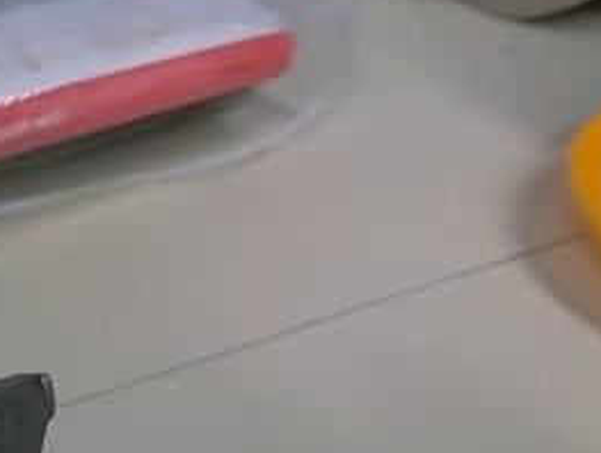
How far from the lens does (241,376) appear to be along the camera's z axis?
0.869ft

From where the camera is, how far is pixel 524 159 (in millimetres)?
395

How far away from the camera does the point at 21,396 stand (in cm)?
9.2

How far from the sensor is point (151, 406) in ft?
0.83

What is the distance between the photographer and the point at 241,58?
378 mm

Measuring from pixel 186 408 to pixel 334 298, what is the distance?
0.07m

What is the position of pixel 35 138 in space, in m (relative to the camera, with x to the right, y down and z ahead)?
(-0.096, -0.032, 0.332)

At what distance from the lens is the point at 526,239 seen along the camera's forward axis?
0.34 meters

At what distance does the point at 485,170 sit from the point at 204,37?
0.419 feet

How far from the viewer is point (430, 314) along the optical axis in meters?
0.29

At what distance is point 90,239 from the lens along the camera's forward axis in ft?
1.11

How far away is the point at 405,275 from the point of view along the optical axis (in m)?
0.31

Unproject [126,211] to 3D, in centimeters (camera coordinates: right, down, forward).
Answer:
(-6.9, -0.5, 35.9)

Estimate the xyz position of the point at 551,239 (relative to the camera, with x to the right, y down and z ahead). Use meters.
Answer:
(0.092, 0.005, 0.335)
